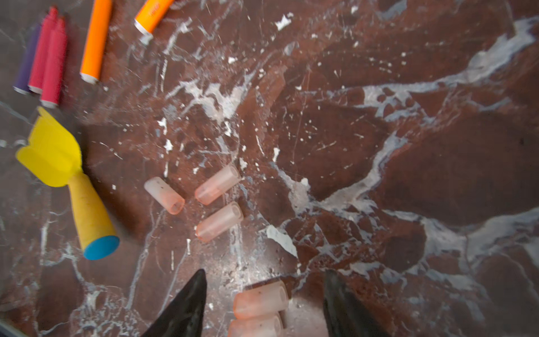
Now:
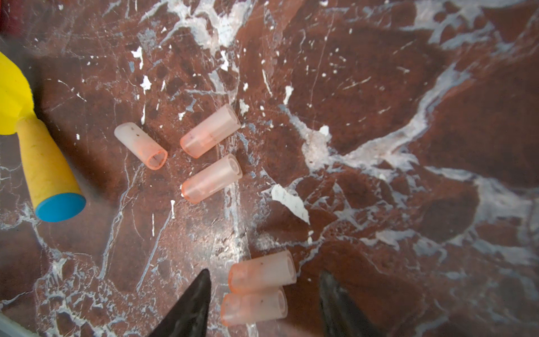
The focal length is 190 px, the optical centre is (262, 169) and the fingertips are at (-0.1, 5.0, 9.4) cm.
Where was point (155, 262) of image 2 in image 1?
[174, 293]
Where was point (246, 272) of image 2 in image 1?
[248, 300]
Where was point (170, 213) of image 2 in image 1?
[186, 250]
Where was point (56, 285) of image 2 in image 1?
[89, 315]
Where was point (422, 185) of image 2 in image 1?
[381, 225]
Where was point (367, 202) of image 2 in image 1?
[341, 239]
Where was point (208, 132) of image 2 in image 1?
[215, 186]
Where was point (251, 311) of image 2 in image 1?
[252, 334]
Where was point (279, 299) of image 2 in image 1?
[274, 323]
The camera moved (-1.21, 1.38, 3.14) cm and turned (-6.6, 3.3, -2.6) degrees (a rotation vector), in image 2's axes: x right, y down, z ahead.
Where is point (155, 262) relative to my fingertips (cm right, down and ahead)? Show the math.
Match in image 1: (174, 293)
Lens distortion: small
Without the rotation = (174, 293) rotated by (6.6, -3.3, 2.6) degrees = (162, 263)
Disparity in x = 162 - 155 = 7 px, too small to triangulate
Depth by eye ~ 13.9 cm
Right of the camera ~ -7.8 cm
Down from the camera ~ 6.3 cm
From the fingertips = (right, down, depth) - fingertips = (-7.8, 6.3, 13.9) - (-0.1, 5.0, 9.4) = (-7.7, 1.3, 4.5) cm
Would closing now pinch that exact spot? no
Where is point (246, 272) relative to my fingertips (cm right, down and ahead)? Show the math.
Match in image 1: (248, 300)
Lens distortion: small
Without the rotation = (248, 300) rotated by (6.6, -3.3, 2.6) degrees = (233, 270)
Disparity in x = 233 - 246 = -13 px
Pixels from centre = 233 - 262 = -29 px
Depth = (focal length * move right - pixels from centre * move ahead) / disparity = (190 * (-1.21) - (-29) * 3.14) / (-13) = (-229.9 - (-91.06)) / (-13) = -138.84 / (-13) = 10.7 cm
Right of the camera ~ -0.9 cm
Down from the camera ~ 5.4 cm
From the fingertips = (right, down, depth) - fingertips = (-0.9, 5.4, 10.7) - (-0.1, 5.0, 9.4) = (-0.8, 0.4, 1.3) cm
Would closing now pinch that exact spot? maybe
